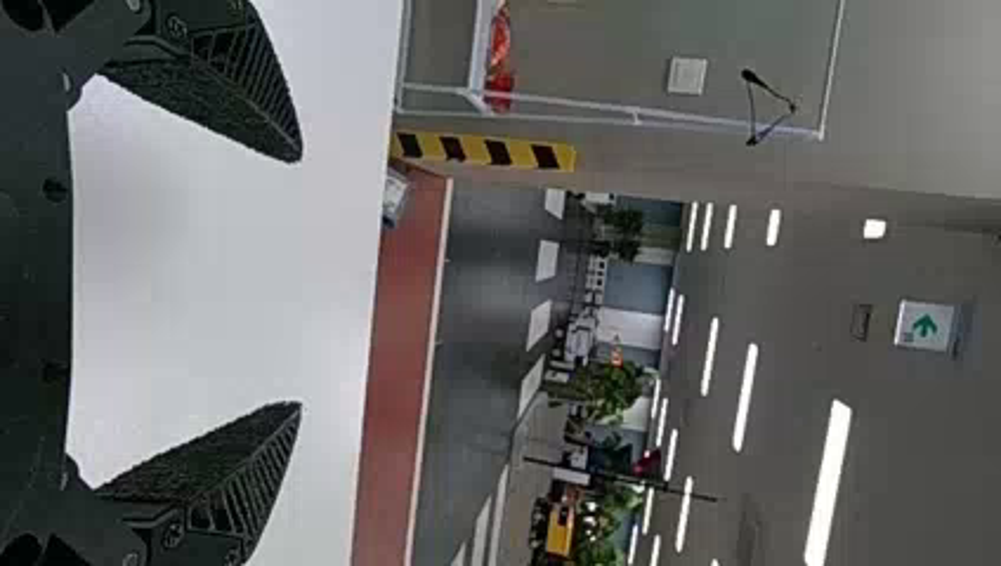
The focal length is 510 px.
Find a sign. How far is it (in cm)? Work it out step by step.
Position in the image: (926, 319)
Edge pixels: (924, 348), (928, 305)
Size in the image = √((928 - 924)² + (348 - 305)²) = 43 px
Actual size ≈ 20.8 cm
Distance = focal length × actual size / size in the image = 510 × 20.8 / 43 = 246.7 cm
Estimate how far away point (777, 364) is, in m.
5.04
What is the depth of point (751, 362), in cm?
573.4
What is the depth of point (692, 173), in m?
1.84
